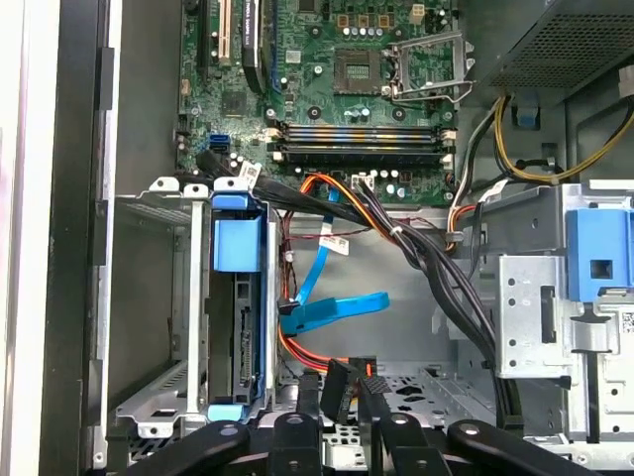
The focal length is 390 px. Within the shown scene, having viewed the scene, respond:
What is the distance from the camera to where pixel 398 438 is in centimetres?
10.3

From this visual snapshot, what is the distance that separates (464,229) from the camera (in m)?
0.313

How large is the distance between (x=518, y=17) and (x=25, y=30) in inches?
16.82

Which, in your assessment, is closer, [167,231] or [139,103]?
[139,103]

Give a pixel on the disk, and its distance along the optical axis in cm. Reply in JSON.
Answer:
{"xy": [239, 317], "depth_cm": 20.4}

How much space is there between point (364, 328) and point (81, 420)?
0.233m

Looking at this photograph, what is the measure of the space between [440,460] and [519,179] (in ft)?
0.918

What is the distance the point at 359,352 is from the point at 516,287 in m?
0.187

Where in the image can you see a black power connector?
[337,388]

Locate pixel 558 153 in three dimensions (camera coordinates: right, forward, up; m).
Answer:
(0.224, 0.358, 0.082)

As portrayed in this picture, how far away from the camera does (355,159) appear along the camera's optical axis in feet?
1.070

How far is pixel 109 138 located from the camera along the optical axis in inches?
7.52

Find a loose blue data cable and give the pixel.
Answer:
[332,310]

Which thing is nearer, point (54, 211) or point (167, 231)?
point (54, 211)

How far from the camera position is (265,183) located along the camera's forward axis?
27.4 centimetres

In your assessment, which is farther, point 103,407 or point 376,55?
point 376,55

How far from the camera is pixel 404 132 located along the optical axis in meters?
0.340

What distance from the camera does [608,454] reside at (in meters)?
0.191

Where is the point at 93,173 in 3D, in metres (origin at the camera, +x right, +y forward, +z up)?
(-0.105, 0.186, 0.033)

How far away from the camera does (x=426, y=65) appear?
350 millimetres
